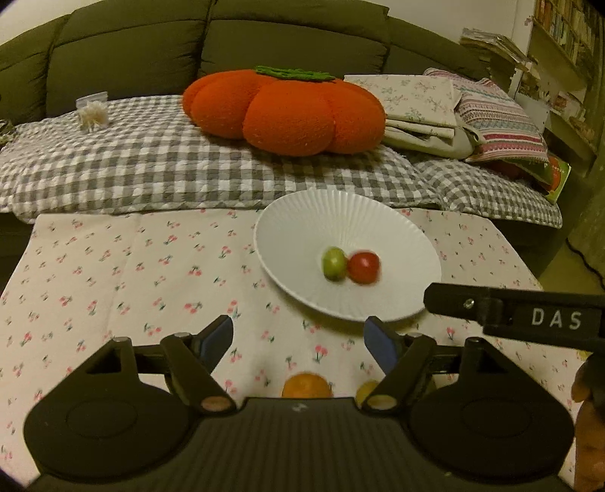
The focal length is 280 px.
Q1. Identify the one closer to the camera: the spot at pixel (214, 210) or the spot at pixel (423, 259).
A1. the spot at pixel (423, 259)

Q2. Work out whether the spot at pixel (79, 259) or the spot at pixel (488, 62) is the more distant one.
A2. the spot at pixel (488, 62)

Q3. I'm wondering how far the spot at pixel (265, 30) is from the spot at pixel (423, 259).
A3. roughly 80.7 centimetres

Q4. Say the depth of the spot at pixel (265, 30).
A4. roughly 65.6 centimetres

Q5. Is the spot at pixel (353, 153) nearer the camera than the spot at pixel (320, 38), or is it the reverse?
A5. the spot at pixel (353, 153)

Q6. The spot at pixel (320, 38) and the spot at pixel (214, 210): distance?
A6. roughly 70.7 centimetres

